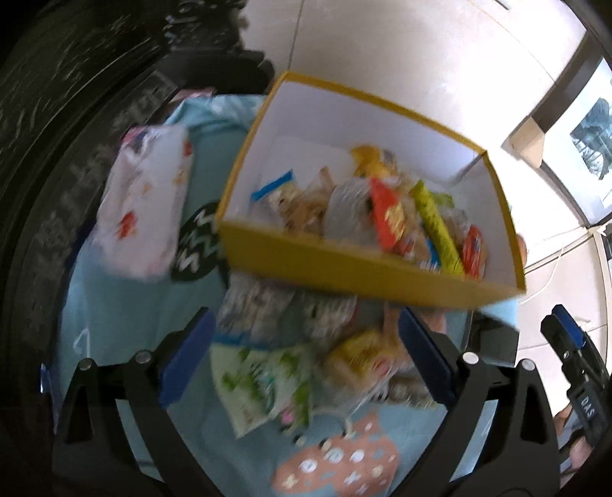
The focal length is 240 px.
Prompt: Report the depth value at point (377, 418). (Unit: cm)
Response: 21.0

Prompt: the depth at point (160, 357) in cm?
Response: 6.4

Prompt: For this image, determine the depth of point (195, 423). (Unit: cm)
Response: 17.2

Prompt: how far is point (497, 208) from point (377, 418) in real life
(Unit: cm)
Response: 31.2

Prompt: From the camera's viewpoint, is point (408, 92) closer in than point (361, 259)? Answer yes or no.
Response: no

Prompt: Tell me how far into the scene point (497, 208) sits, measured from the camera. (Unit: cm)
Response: 24.4

